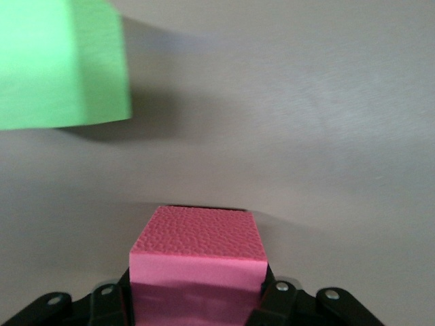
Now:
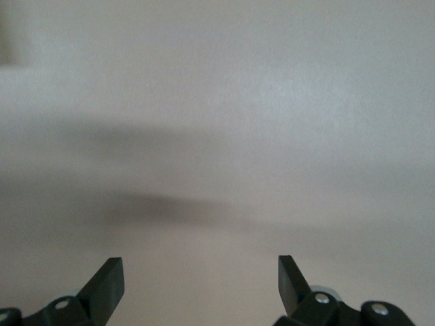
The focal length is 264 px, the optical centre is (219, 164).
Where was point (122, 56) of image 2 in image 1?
[355, 133]
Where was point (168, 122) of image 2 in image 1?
[401, 230]
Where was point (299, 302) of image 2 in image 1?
on the gripper
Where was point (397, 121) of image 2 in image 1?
out of view
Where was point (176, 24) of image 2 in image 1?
out of view
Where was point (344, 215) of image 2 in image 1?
out of view
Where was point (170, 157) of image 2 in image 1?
[392, 276]
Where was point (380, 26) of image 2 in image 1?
out of view
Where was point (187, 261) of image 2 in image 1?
out of view
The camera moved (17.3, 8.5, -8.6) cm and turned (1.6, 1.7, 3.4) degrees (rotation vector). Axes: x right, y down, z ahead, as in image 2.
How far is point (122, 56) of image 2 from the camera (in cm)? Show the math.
Match in image 1: (355, 133)
Lens distortion: small
Without the rotation = (355, 133) rotated by (-1.6, -1.7, -3.4) degrees = (343, 133)
Shift in x = 343 - 122 = 221 px
Pixels from centre = 343 - 219 = 124 px
Depth = (focal length * move right - pixels from centre * move ahead) / shift = (264 * 17.3 - 124 * (-8.6)) / 221 = (4567.2 - (-1066.4)) / 221 = 5633.6 / 221 = 25.5 cm
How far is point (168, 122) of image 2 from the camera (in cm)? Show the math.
Match in image 1: (401, 230)
Lens distortion: small
Without the rotation = (401, 230) rotated by (-1.6, -1.7, -3.4) degrees = (395, 226)
Shift in x = 395 - 168 = 227 px
Pixels from centre = 395 - 219 = 176 px
Depth = (focal length * move right - pixels from centre * move ahead) / shift = (264 * 17.3 - 176 * (-8.6)) / 227 = (4567.2 - (-1513.6)) / 227 = 6080.8 / 227 = 26.8 cm
